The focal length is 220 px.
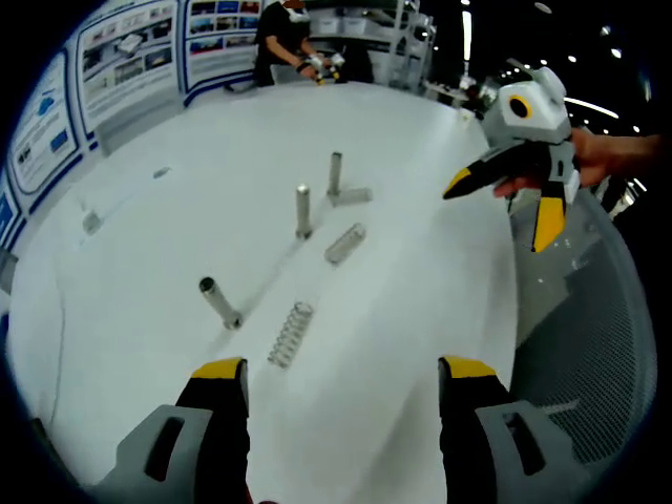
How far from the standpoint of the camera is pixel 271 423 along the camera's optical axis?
116 mm

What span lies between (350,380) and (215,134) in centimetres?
55.2

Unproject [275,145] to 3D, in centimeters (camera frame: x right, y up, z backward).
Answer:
(-12.0, 20.8, -36.8)

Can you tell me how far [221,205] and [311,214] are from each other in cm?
11.8

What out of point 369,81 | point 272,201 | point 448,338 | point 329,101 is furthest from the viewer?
point 369,81

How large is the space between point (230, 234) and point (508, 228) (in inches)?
15.71

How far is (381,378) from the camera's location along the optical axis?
0.475 ft

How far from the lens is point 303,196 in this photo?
186mm

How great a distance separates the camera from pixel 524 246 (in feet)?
0.88

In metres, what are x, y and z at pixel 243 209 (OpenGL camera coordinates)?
(-0.116, 0.057, -0.245)

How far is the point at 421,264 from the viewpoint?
219mm

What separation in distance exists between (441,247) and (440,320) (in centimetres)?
9.3

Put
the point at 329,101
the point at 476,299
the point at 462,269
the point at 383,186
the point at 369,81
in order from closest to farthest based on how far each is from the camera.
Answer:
the point at 476,299
the point at 462,269
the point at 383,186
the point at 329,101
the point at 369,81

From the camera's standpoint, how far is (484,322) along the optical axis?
179 mm

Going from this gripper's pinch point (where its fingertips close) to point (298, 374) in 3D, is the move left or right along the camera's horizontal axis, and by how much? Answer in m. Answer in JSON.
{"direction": "left", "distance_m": 0.033}

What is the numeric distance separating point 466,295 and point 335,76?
1.47 m

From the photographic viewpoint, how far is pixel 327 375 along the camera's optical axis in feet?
0.47

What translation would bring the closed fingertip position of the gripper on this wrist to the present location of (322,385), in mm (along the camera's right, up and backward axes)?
(-15, -32, -23)

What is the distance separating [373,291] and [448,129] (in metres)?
0.73

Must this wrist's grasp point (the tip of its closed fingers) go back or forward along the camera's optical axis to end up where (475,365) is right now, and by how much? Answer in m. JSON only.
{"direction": "back", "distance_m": 0.034}

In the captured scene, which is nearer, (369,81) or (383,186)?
(383,186)

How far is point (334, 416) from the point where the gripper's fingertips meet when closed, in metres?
0.05

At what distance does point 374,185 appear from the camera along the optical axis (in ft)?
0.99

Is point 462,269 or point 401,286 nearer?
point 401,286

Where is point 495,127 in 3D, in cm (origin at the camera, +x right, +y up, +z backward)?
(90.1, 75.0, -89.5)

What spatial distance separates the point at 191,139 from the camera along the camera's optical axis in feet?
1.32

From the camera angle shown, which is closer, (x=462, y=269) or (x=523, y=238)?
(x=462, y=269)
